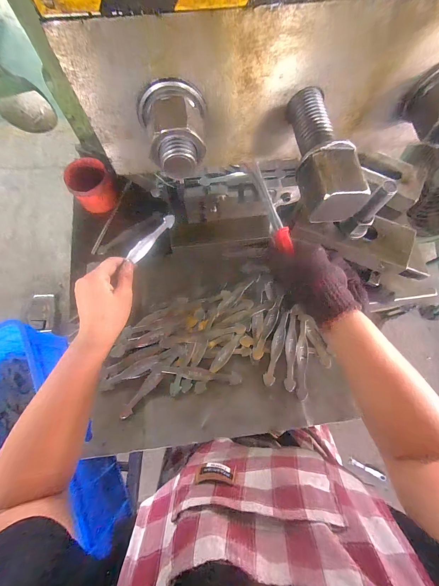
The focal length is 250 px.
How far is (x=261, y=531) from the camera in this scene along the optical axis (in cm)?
21.3

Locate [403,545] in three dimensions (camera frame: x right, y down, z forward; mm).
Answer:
(143, 196, 194)

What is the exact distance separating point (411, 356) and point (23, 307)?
83.97 inches

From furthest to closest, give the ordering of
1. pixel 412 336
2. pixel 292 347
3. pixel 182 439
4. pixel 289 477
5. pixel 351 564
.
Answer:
pixel 412 336, pixel 292 347, pixel 182 439, pixel 289 477, pixel 351 564

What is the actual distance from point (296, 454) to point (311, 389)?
149mm

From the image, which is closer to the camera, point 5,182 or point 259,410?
point 259,410

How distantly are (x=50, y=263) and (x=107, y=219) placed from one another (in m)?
1.199

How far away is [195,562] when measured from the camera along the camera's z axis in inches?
7.04

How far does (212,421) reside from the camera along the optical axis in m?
0.399

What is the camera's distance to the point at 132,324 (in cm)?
45.1

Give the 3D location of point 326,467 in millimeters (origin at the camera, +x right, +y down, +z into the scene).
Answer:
(116, 189, 270)

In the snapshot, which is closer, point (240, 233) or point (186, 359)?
point (186, 359)

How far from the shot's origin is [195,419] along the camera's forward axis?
0.402 m

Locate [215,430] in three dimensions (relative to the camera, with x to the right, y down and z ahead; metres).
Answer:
(-0.006, 0.216, 0.394)

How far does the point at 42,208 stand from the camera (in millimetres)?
1556

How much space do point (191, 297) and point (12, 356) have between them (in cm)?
46.8

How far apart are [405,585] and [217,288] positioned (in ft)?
1.273

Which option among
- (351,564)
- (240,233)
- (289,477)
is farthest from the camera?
(240,233)

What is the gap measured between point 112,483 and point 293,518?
47.5 centimetres

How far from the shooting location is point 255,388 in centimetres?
41.2

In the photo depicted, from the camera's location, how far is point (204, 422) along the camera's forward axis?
40.0cm

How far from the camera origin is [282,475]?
0.256 m

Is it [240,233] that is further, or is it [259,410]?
[240,233]
